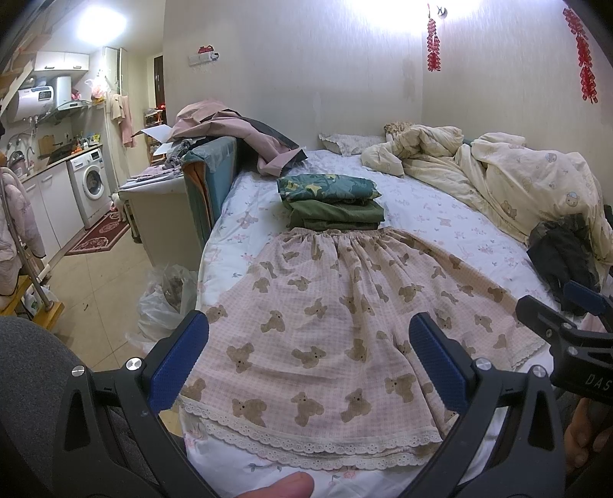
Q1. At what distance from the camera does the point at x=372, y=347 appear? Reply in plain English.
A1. That's 28.5 cm.

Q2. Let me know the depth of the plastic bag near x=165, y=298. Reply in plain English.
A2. The depth is 78.4 cm.

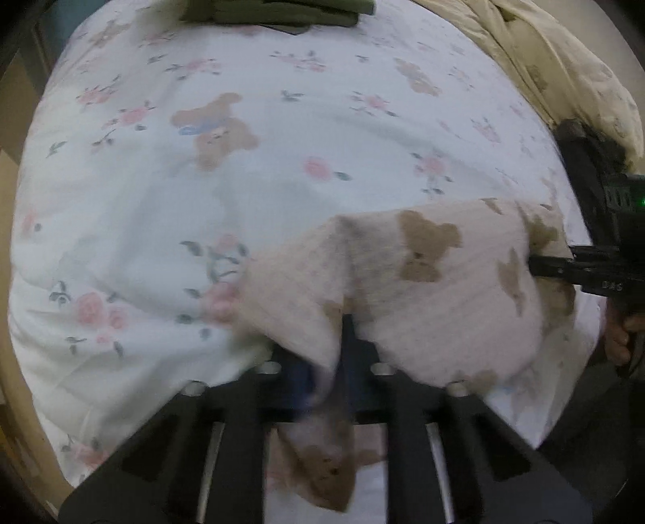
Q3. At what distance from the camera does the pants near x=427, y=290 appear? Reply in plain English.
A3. That's 13.0 cm.

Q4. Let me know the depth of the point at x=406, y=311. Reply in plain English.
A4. The depth is 12.7 cm.

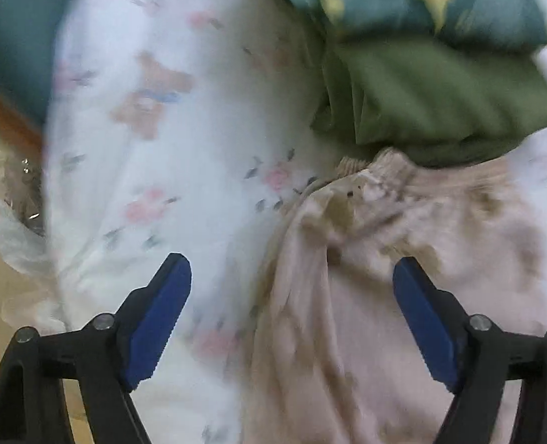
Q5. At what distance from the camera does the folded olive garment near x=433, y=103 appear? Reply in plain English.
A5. That's 14.2 cm.

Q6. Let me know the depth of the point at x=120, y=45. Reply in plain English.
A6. The depth is 17.2 cm.

